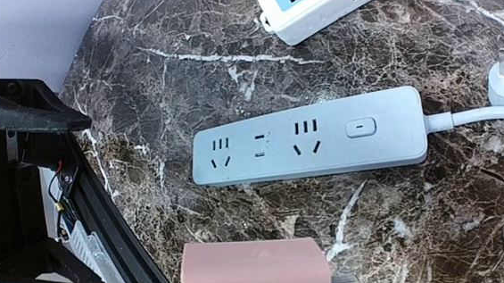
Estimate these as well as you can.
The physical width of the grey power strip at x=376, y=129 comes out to 45 mm.
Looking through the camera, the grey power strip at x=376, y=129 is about 167 mm away.
